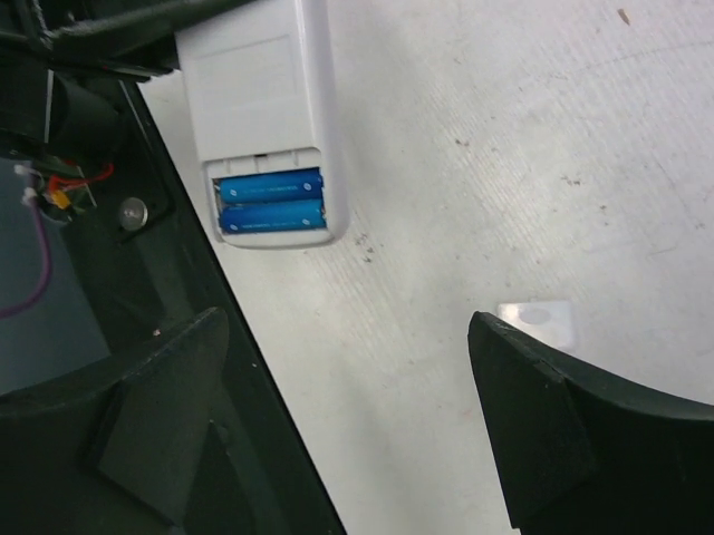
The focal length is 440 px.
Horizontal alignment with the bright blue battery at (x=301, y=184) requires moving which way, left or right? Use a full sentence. The bright blue battery at (x=301, y=184) is positioned to the gripper's left.
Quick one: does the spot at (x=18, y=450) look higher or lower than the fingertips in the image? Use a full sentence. In the image, the spot at (x=18, y=450) appears lower than the fingertips.
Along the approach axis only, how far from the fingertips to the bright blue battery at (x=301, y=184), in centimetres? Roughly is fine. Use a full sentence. The axial distance from the jaws to the bright blue battery at (x=301, y=184) is 3 cm.
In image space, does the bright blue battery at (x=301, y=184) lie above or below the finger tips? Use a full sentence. The bright blue battery at (x=301, y=184) appears above the finger tips in the photo.
